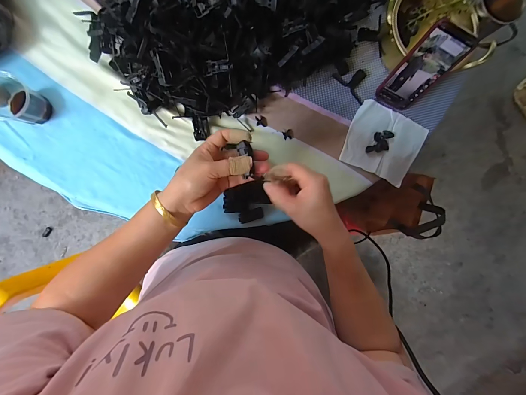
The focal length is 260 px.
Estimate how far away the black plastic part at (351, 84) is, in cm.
52.7
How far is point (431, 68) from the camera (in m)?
0.466
